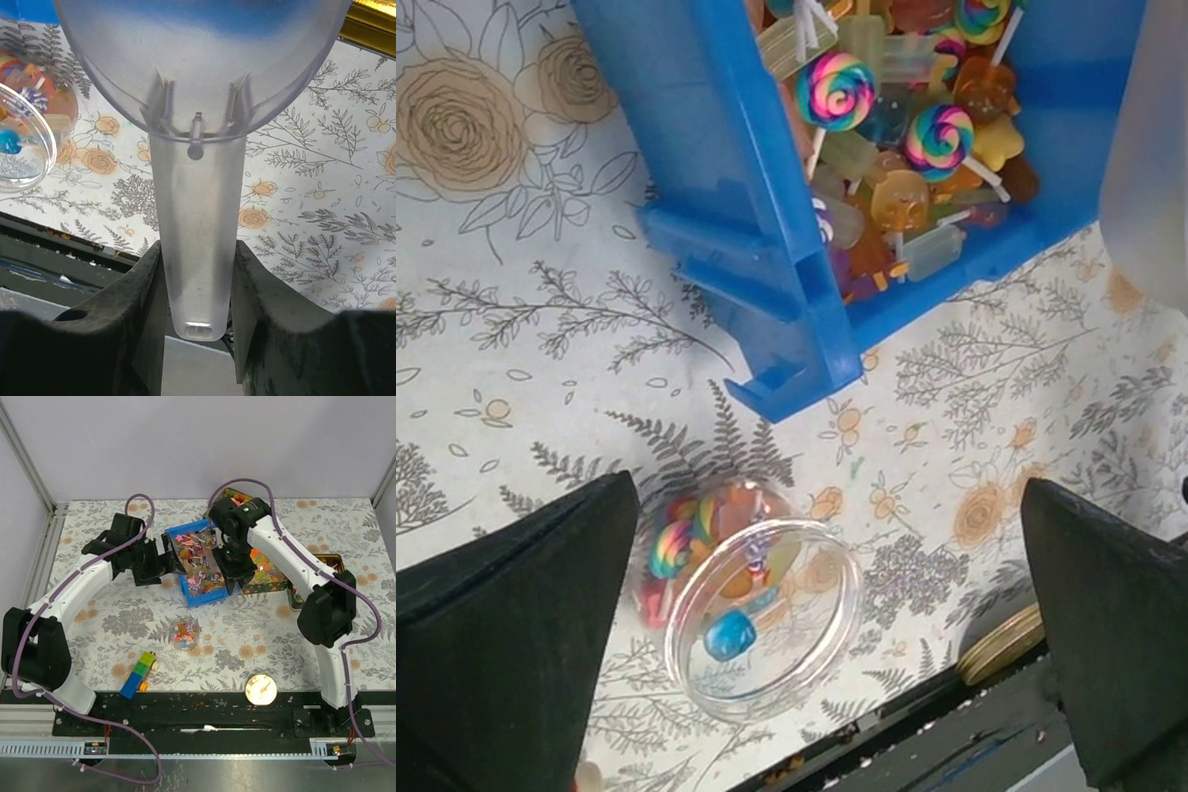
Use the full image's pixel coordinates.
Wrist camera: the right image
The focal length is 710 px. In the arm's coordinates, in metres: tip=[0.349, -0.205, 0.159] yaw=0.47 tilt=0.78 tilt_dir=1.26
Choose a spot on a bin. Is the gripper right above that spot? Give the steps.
Bin: pixel (733, 215)
Going straight down, the gripper lands at: (601, 341)
Offset right in the image ≈ 0.015 m
Offset up in the image ≈ 0.051 m
Image right, in the arm's axes = (cos(yaw), sin(yaw)) = (cos(0.47), sin(0.47)) = (0.892, 0.453)
Image up, in the arm's axes = (-sin(yaw), cos(yaw)) = (-0.453, 0.892)
Move = offset right · image right + offset up · image up = 0.015 · (0.892, 0.453) + 0.051 · (-0.453, 0.892) = (-0.010, 0.052) m
New position = tip + move = (0.349, -0.205) + (-0.010, 0.052) = (0.339, -0.153) m
Distance to move = √((-0.010)² + 0.052²) = 0.053 m
Lined up (within 0.02 m)? 0.053 ≥ 0.02, so no
